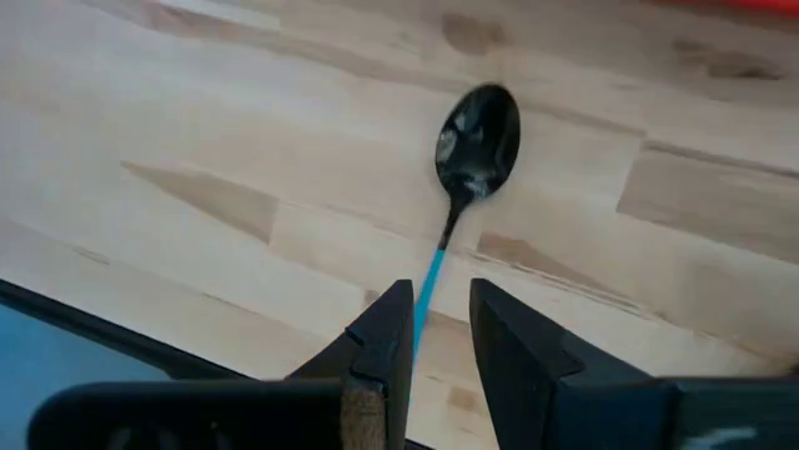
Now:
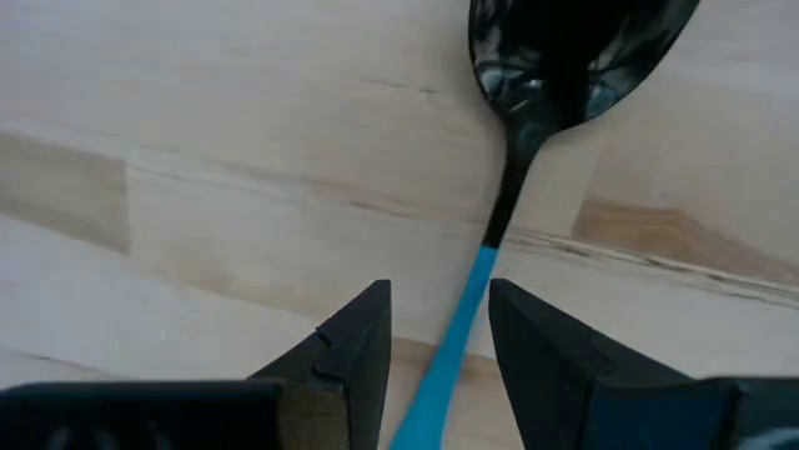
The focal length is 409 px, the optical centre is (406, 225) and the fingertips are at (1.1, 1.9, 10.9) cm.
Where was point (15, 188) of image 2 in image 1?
[224, 206]
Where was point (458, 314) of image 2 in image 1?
[425, 286]
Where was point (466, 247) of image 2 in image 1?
[429, 252]
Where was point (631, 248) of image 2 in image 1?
[505, 258]
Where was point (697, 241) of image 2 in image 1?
[535, 257]
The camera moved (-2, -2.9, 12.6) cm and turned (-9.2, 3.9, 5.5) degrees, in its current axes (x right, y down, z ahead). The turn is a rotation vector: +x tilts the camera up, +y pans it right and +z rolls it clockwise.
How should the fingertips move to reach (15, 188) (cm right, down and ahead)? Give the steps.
Match in image 1: (224, 206)
Lens distortion: small
With the camera's turn undone = (224, 206) rotated by (9.2, -3.9, -5.5) degrees = (182, 157)
Disparity in x = 182 − 15 = 167 px
Pixels from centre = 182 − 406 = -224 px
Depth = (focal length × move right − pixels from centre × move ahead) / disparity = (409 × (-2) − (-224) × 12.6) / 167 = (-818 − (-2822.4)) / 167 = 2004.4 / 167 = 12.0 cm
Right of the camera = (x − centre x) × depth / focal length = (15 − 406) × 12.0 / 409 = -11.5 cm
Down from the camera = (y − centre y) × depth / focal length = (188 − 225) × 12.0 / 409 = -1.1 cm
Offset = (right, down, depth) − fingertips = (-11.5, -1.1, 12.0) − (1.1, 1.9, 10.9) = (-12.6, -3.0, 1.1) cm
Is that point where the fingertips would close? no
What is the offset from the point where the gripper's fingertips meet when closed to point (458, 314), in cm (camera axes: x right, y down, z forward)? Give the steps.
Match in image 1: (425, 286)
Lens distortion: small
With the camera's turn undone = (425, 286) rotated by (9.2, -3.9, -5.5) degrees = (400, 219)
Disparity in y = 219 − 314 = -95 px
Pixels from centre = 219 − 225 = -6 px
Depth = (focal length × move down − pixels from centre × move ahead) / disparity = (409 × (-2.9) − (-6) × 12.6) / (-95) = (-1186.1 − (-75.6)) / (-95) = -1110.5 / (-95) = 11.7 cm
Right of the camera = (x − centre x) × depth / focal length = (458 − 406) × 11.7 / 409 = 1.5 cm
Down from the camera = (y − centre y) × depth / focal length = (314 − 225) × 11.7 / 409 = 2.5 cm
Offset = (right, down, depth) − fingertips = (1.5, 2.5, 11.7) − (1.1, 1.9, 10.9) = (0.4, 0.6, 0.8) cm
Is that point where the fingertips would close? yes
